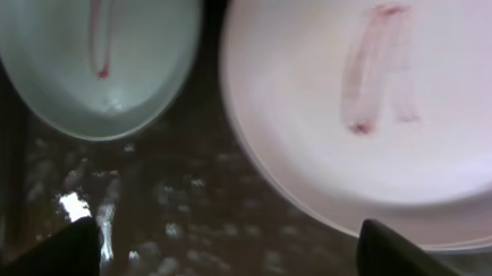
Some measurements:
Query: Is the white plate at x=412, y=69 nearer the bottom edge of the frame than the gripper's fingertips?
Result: No.
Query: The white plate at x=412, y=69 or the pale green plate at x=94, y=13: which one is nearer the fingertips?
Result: The white plate.
